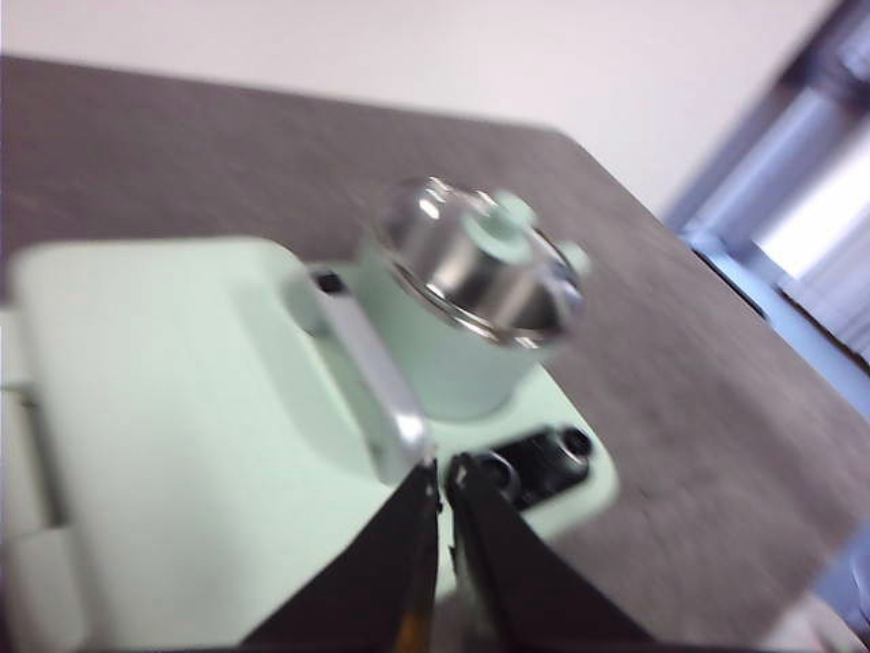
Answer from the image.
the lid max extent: 146 mm
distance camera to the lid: 422 mm
